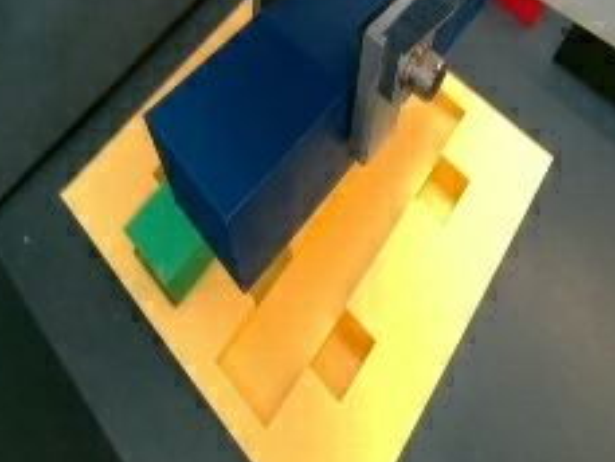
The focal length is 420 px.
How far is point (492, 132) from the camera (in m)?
0.285
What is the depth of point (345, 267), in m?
0.260
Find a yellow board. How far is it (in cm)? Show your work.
Location: (323, 374)
Edge pixels: (183, 364), (509, 123)
Apparent span = √((509 − 183)² + (364 − 123)²) = 405 px
Real span ≈ 24.0 cm
Distance = focal length × real span ÷ apparent span = 420 × 24.0 ÷ 405 = 24.9 cm
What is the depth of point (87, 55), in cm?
34.5
